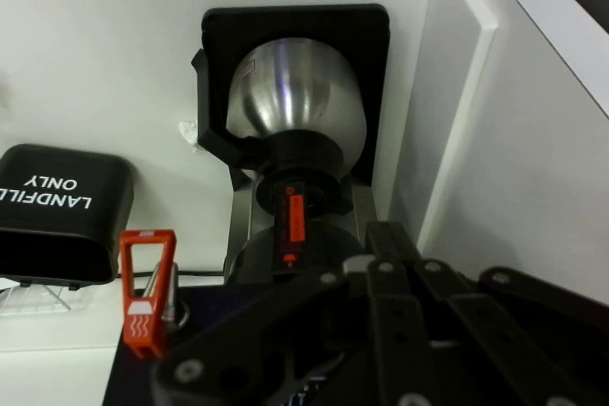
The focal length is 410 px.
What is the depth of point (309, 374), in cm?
11.5
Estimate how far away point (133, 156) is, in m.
0.626
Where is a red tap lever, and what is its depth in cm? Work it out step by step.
Position in the image: (144, 325)
Edge pixels: (148, 230), (148, 349)
Apparent size = 349 - 230 = 119 px
True size ≈ 5.9 cm
Distance from the camera = focal length * true size / apparent size = 410 * 5.9 / 119 = 20.3 cm
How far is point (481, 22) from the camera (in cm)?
33.9
